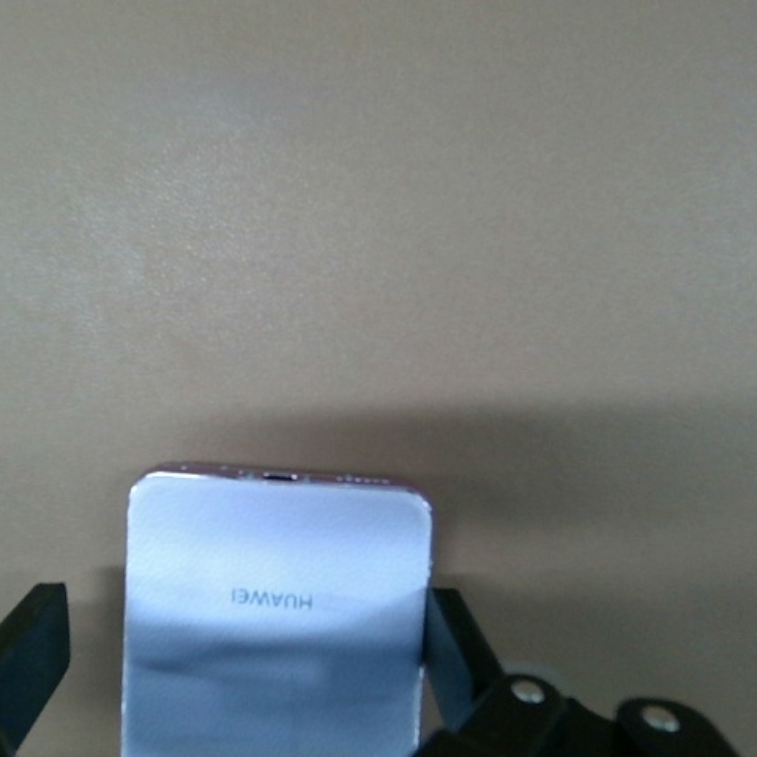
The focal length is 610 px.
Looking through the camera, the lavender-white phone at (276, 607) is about fourteen centimetres away.
